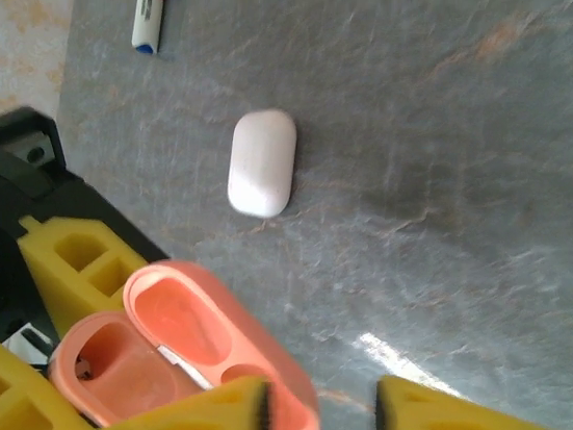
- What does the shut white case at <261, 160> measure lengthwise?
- 5.8 centimeters
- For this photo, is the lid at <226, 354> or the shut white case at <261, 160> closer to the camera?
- the lid
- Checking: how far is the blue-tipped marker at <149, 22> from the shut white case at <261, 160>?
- 20.4 centimeters
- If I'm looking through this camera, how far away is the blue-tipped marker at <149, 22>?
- 32.8 centimeters
